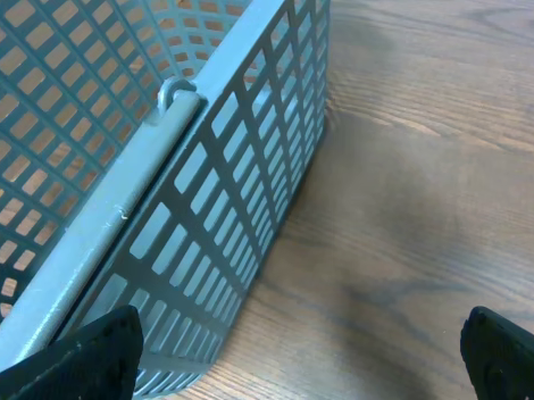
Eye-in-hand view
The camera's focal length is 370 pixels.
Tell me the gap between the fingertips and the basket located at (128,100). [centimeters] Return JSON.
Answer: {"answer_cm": 43.2}
